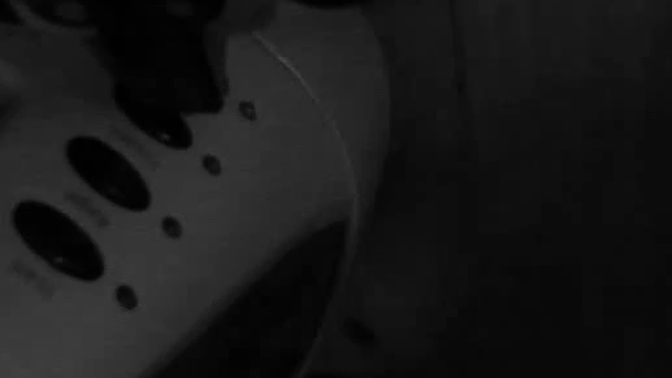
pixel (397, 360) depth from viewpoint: 32 cm
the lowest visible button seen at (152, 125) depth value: 17 cm
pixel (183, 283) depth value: 17 cm
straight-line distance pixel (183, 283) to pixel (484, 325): 15 cm
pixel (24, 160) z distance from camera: 16 cm
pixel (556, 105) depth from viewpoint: 23 cm
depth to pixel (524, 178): 25 cm
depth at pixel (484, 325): 29 cm
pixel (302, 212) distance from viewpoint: 19 cm
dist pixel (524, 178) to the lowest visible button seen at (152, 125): 11 cm
